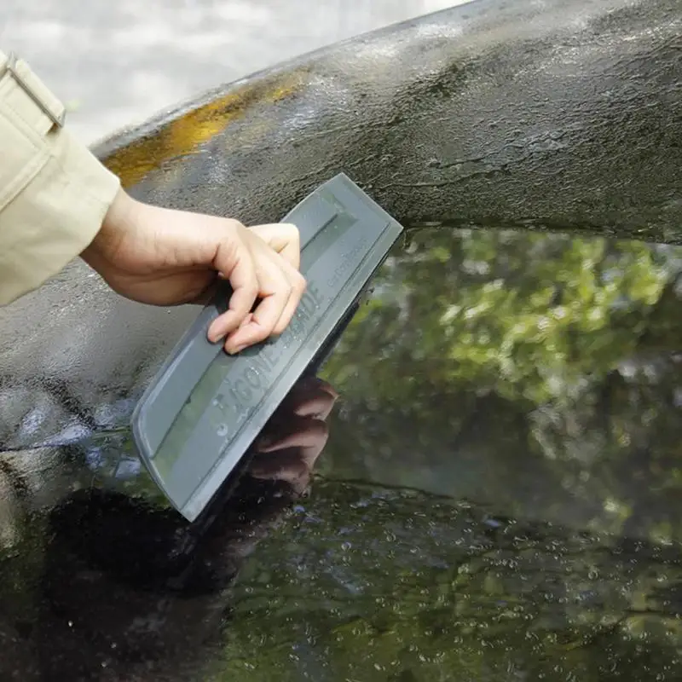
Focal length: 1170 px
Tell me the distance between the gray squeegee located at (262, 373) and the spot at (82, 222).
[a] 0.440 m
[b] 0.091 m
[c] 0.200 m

[c]

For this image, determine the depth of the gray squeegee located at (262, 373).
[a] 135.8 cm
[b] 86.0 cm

[b]

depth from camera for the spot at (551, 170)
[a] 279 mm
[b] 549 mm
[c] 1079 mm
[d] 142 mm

[c]

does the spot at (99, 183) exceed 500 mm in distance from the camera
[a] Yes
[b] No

[a]

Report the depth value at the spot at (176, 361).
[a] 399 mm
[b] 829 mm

[b]

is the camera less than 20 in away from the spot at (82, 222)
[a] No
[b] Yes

[a]

